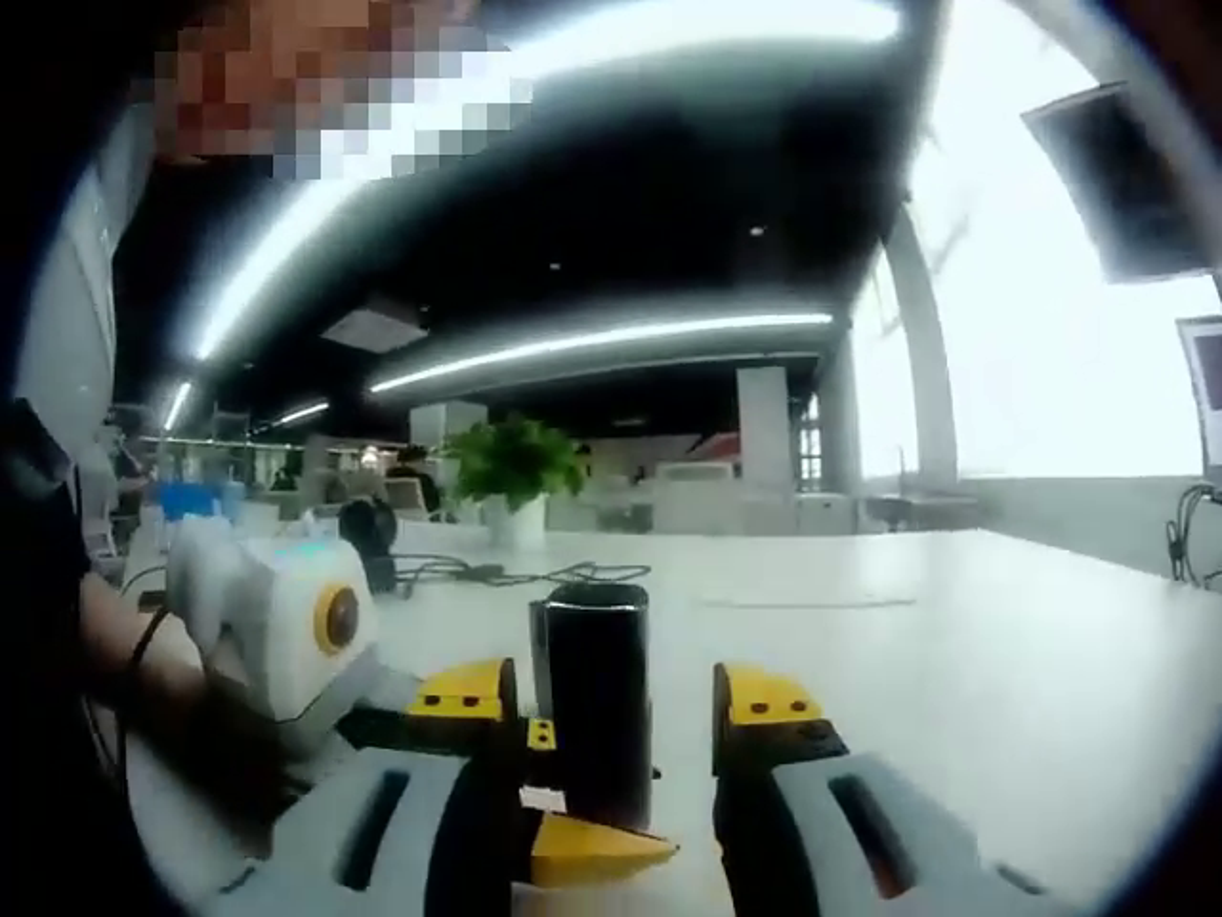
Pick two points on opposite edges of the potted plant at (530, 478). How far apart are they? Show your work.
Real size ≈ 28.5 cm
Edge pixels: (457, 497), (581, 466)
Apparent size = √((581 - 457)² + (497 - 466)²) = 128 px
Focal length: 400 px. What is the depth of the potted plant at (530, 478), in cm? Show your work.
Depth = focal length × real size / apparent size = 400 × 28.5 / 128 = 89.1 cm
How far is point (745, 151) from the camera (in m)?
1.728
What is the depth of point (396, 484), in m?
2.923
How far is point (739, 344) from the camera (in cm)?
466.9
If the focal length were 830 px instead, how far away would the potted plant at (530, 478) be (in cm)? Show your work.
Depth = focal length × real size / apparent size = 830 × 28.5 / 128 = 184.8 cm
